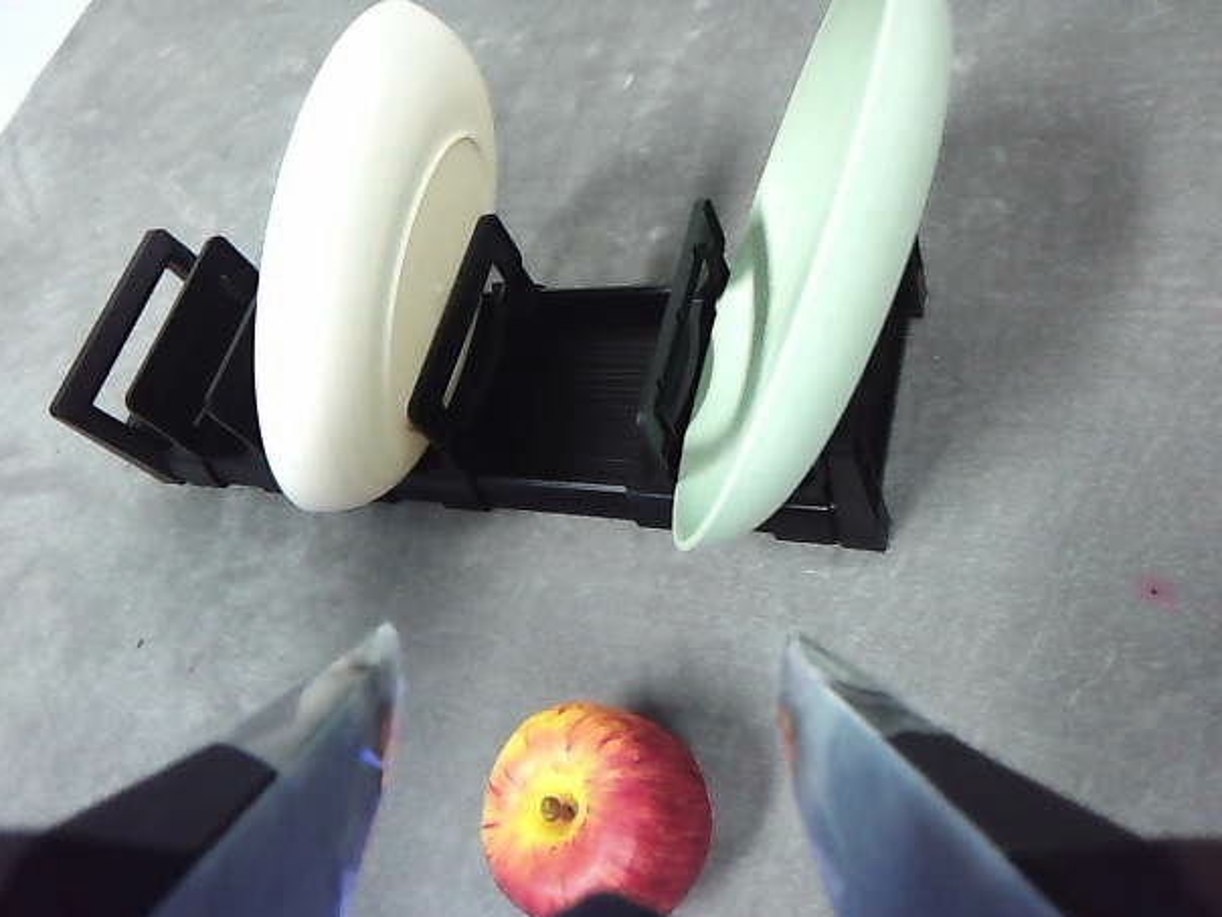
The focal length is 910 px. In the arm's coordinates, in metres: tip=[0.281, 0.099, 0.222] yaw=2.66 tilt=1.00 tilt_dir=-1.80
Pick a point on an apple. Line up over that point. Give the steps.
Apple: at (597, 808)
Spot straight below the gripper: (813, 897)
Gap right in the picture ≈ -0.052 m
Gap up in the picture ≈ 0.017 m
Picture right, in the arm's axes = (cos(yaw), sin(yaw)) = (cos(2.66), sin(2.66)) = (-0.886, 0.463)
Picture up, in the arm's axes = (-sin(yaw), cos(yaw)) = (-0.463, -0.886)
Move = gap right × picture right + gap up × picture up = -0.052 × (-0.886, 0.463) + 0.017 × (-0.463, -0.886) = (0.038, -0.039) m
Goal = tip + move = (0.281, 0.099) + (0.038, -0.039) = (0.319, 0.060) m
Distance to move = √(0.038² + (-0.039)²) = 0.054 m
Lined up before moving (within 0.02 m)? 0.054 ≥ 0.02, so no
